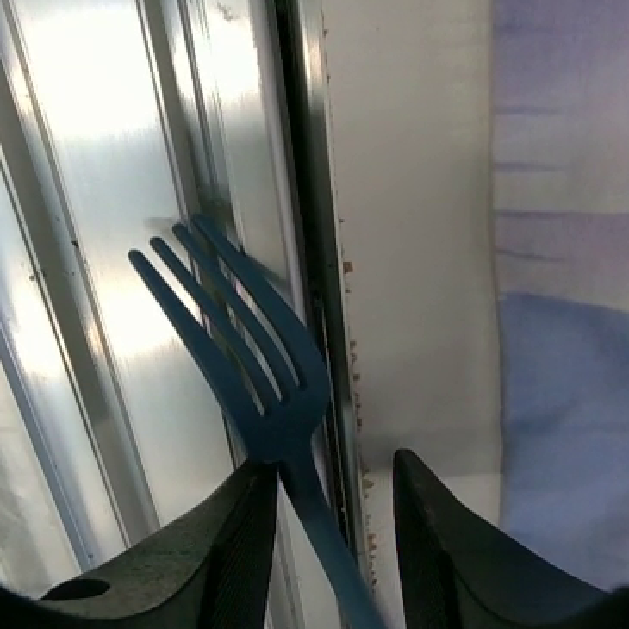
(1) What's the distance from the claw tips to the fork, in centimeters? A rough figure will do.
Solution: 2
